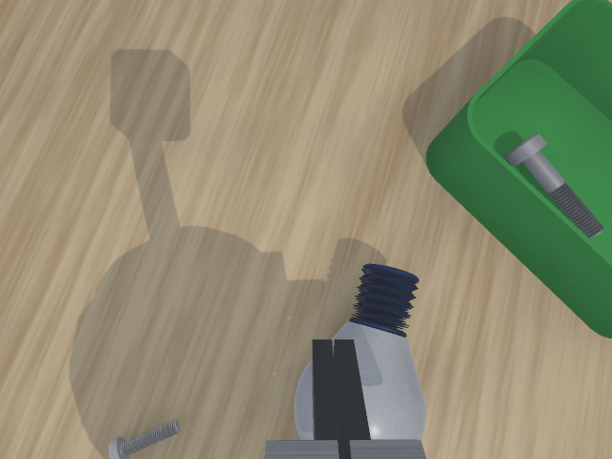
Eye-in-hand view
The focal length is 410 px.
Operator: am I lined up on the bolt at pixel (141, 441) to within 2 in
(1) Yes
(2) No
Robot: (2)
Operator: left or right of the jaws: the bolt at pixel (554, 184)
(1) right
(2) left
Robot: (1)
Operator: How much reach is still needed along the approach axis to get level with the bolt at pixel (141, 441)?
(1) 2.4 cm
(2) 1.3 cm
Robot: (1)
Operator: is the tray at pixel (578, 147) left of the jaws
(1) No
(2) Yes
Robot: (1)
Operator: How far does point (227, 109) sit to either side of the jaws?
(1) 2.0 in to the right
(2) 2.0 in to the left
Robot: (2)
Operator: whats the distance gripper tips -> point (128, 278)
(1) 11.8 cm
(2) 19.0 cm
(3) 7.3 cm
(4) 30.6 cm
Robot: (1)
